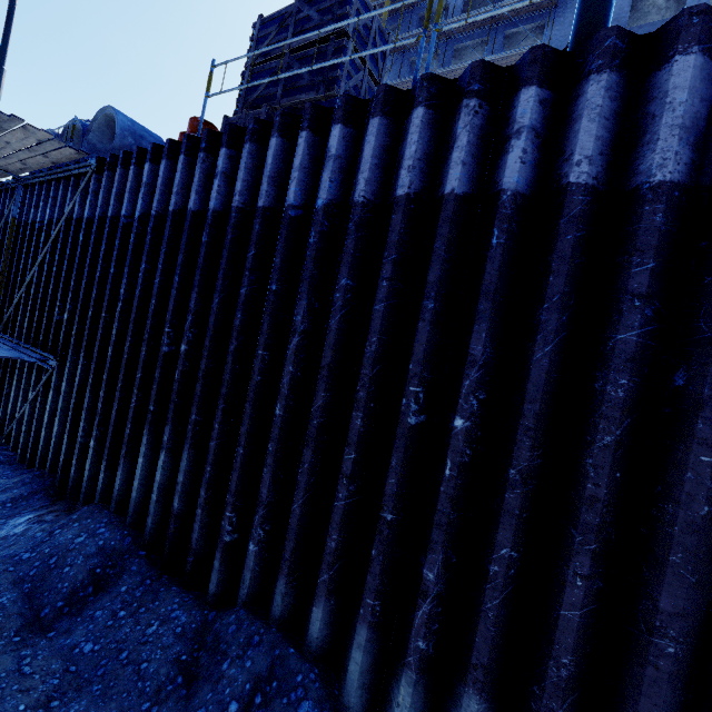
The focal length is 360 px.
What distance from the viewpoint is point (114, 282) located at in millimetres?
6359

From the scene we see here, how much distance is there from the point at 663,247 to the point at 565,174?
0.91m

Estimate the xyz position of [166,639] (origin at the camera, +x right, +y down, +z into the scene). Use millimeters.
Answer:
(-2083, 3110, 3910)

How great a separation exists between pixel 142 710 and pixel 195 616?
2.91ft

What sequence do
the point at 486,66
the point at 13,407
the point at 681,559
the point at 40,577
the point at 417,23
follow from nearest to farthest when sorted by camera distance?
the point at 681,559 < the point at 486,66 < the point at 40,577 < the point at 13,407 < the point at 417,23

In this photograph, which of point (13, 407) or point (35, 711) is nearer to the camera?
point (35, 711)

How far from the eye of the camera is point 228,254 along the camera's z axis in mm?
4797

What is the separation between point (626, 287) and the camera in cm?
253

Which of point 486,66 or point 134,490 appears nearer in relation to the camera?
point 486,66

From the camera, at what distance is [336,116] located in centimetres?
405

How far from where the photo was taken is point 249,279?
179 inches

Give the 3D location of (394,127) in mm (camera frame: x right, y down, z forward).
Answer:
(408, -2431, 3785)

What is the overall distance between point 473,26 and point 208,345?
36.7m

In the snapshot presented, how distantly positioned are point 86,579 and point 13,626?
72 cm

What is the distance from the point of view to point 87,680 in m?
3.58

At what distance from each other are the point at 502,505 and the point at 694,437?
51.9 inches

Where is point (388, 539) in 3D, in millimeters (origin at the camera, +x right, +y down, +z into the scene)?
(301, 1681, 3270)

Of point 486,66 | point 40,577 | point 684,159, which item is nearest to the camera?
point 684,159

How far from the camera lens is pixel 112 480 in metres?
5.89

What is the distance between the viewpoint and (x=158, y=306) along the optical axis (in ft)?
18.3

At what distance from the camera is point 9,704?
10.8 feet

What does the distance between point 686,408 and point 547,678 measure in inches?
83.5

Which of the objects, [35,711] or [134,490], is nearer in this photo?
[35,711]
